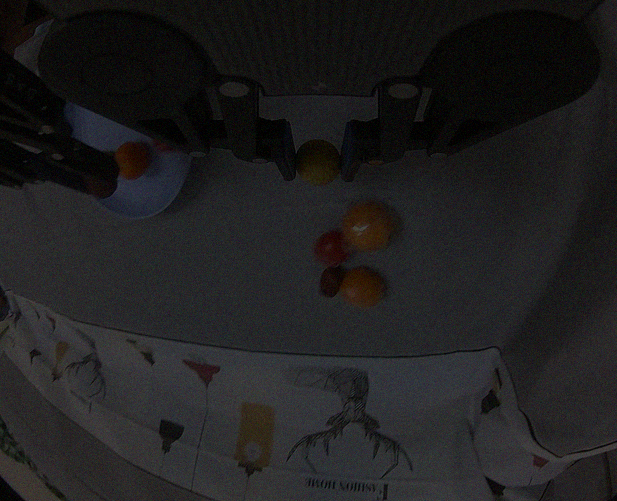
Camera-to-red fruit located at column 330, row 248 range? 0.238 m.
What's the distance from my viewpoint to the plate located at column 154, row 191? 0.253 m.
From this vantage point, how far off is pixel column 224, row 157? 0.233 m.
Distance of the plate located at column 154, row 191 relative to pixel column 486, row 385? 0.472 m.
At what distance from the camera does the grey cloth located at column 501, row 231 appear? 0.220 m.
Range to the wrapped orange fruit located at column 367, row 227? 0.212 m.
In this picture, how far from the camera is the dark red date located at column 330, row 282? 0.264 m.
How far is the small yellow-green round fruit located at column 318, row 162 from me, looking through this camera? 0.131 m.
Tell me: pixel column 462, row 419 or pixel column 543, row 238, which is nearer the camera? Pixel column 543, row 238.
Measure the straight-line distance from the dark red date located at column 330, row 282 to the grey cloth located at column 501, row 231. 0.167 m.
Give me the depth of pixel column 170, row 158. 0.235 m.
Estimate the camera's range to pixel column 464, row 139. 0.077 m.
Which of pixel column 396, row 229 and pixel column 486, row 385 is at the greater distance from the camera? Pixel column 486, row 385.
